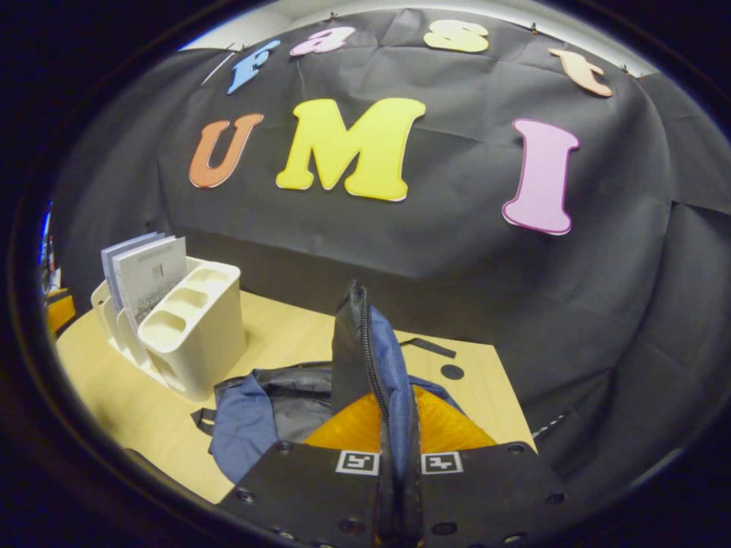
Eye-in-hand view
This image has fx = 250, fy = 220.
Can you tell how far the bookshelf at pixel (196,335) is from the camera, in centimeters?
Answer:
29.2 cm
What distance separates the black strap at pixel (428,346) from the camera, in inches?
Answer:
23.2 in
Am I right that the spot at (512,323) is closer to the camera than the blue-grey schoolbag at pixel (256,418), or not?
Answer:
no
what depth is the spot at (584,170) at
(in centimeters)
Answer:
35.2 cm
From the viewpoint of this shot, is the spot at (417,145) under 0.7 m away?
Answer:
yes
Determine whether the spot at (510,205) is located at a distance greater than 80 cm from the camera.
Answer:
no
